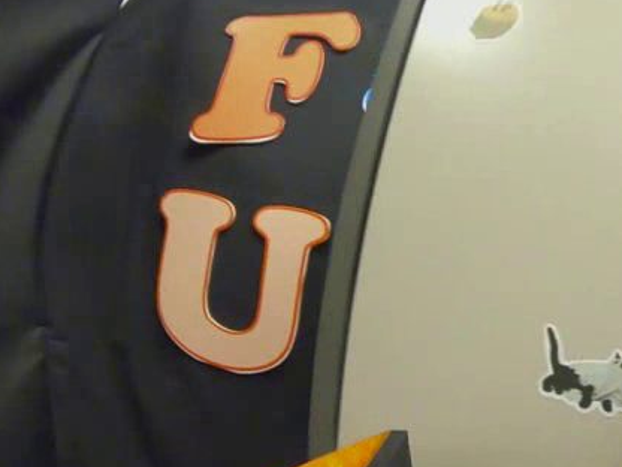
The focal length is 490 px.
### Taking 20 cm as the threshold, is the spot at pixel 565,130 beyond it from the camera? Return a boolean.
true

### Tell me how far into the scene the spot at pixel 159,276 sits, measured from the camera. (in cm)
84.4 cm

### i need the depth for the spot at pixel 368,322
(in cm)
28.6 cm

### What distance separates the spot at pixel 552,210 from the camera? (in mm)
254 mm

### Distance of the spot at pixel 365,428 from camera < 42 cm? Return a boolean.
true

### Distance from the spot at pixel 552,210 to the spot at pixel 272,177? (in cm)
60.6 cm

